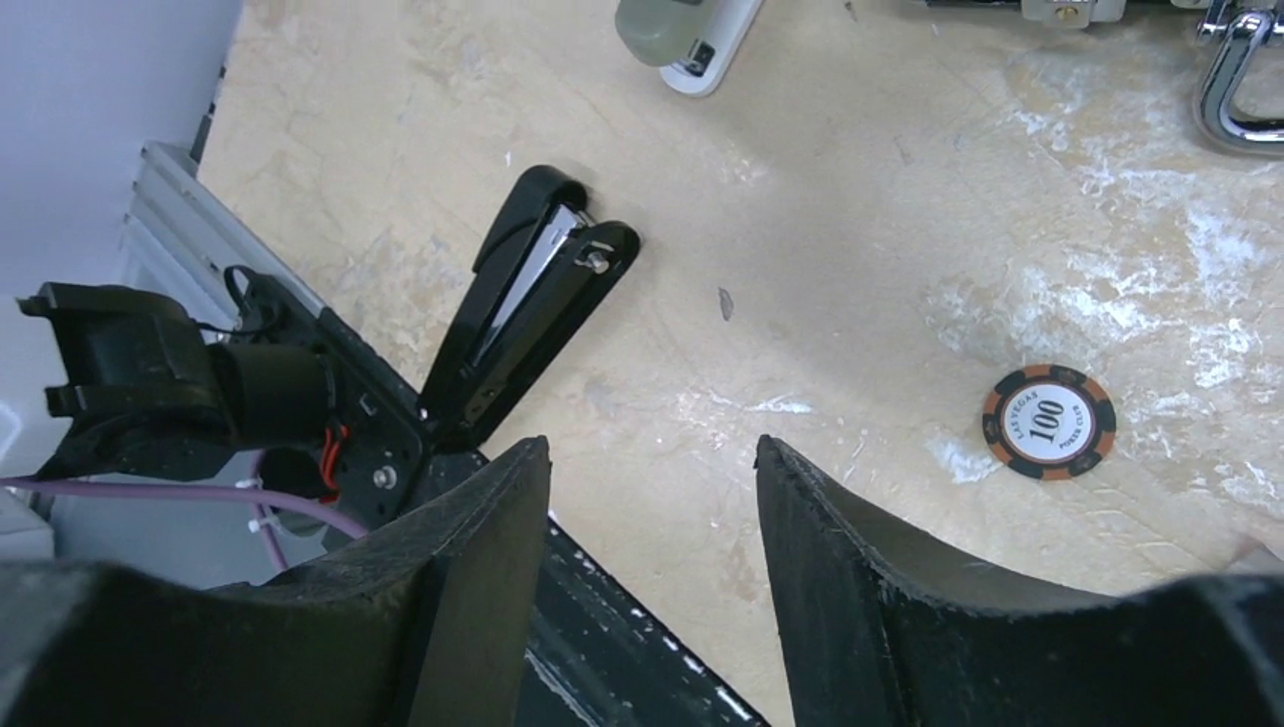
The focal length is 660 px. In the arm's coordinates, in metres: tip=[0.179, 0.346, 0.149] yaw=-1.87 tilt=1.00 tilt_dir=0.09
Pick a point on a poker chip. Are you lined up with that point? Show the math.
Poker chip: pixel (1048, 421)
Going straight down, the gripper lands at: (820, 461)
Offset right in the picture ≈ 0.080 m
Offset up in the picture ≈ 0.015 m
Picture right, in the arm's axes = (cos(yaw), sin(yaw)) = (cos(-1.87), sin(-1.87)) = (-0.295, -0.956)
Picture up, in the arm's axes = (-sin(yaw), cos(yaw)) = (0.956, -0.295)
Move = offset right × picture right + offset up × picture up = 0.080 × (-0.295, -0.956) + 0.015 × (0.956, -0.295) = (-0.009, -0.081) m
Target = tip + move = (0.179, 0.346) + (-0.009, -0.081) = (0.170, 0.265) m
Distance to move = √((-0.009)² + (-0.081)²) = 0.081 m
Lined up (within 0.02 m)? 0.081 ≥ 0.02, so no
